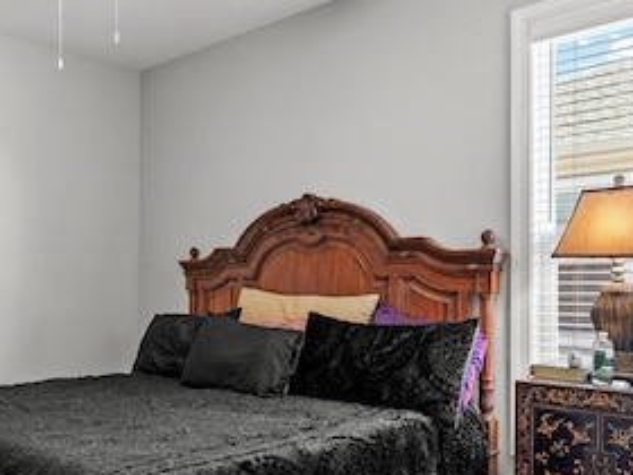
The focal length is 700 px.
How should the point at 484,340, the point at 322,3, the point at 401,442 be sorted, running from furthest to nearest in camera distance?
the point at 322,3 → the point at 484,340 → the point at 401,442

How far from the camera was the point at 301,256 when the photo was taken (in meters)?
3.98

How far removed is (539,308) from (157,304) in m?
2.66

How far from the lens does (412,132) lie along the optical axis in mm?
3657

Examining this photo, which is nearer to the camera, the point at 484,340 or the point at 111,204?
the point at 484,340

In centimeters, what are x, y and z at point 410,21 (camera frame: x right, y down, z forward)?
(44, -108, 371)

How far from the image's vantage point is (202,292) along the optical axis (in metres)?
4.47

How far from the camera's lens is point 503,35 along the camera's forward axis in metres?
3.41

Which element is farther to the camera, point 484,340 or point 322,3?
point 322,3

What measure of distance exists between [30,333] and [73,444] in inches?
92.9

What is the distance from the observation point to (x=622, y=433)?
8.37ft

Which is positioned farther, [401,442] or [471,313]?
[471,313]

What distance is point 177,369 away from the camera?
367 cm

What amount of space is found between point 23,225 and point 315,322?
83.1 inches

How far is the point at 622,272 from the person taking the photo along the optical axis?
113 inches

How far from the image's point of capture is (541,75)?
10.9 feet

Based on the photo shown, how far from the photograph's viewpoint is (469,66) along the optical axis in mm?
3495

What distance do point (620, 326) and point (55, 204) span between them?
3.38 m

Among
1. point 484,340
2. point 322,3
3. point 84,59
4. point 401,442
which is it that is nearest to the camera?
point 401,442

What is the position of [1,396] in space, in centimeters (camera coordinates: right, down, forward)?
(-140, 71, 288)

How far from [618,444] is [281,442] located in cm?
117

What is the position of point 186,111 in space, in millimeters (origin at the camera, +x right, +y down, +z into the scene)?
(-914, -857, 4782)

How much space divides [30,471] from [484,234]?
2.22m
